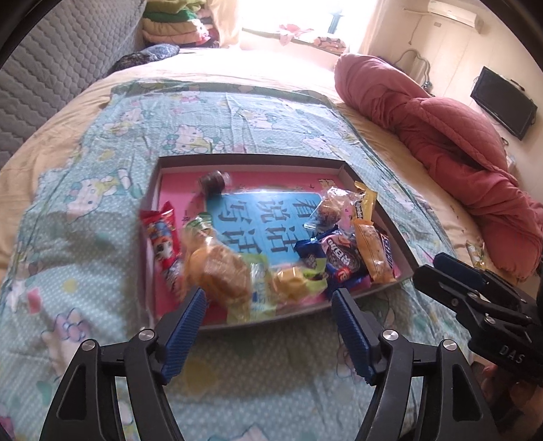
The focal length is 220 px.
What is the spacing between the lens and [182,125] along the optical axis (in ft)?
1.244

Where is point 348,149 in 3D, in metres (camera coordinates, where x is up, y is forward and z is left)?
(0.172, 0.488, -0.185)

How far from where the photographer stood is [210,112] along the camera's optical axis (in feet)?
1.435

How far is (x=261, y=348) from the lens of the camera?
0.543ft

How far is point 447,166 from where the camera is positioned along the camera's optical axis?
52.3 centimetres

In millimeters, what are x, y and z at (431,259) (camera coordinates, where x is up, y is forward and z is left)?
(-64, 302, -278)

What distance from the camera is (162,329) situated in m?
0.073

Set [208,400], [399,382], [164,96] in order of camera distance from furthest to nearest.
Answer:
[164,96]
[208,400]
[399,382]

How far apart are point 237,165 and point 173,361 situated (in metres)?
0.282

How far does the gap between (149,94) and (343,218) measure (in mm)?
576

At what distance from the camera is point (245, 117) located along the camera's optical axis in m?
0.453

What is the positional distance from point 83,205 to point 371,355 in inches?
12.42

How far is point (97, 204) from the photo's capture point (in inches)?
8.28

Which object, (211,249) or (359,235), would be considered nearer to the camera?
(211,249)

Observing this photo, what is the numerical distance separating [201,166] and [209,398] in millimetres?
278

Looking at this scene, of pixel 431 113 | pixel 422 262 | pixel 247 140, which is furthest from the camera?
pixel 431 113

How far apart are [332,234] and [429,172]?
612mm

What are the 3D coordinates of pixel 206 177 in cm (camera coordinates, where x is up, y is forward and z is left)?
(5.4, 26.3, 8.1)

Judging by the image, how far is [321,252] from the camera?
0.717 ft

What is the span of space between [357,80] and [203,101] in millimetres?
561

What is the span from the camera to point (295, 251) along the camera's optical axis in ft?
0.795

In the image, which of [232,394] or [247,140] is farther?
[247,140]

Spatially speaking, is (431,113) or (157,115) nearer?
(157,115)
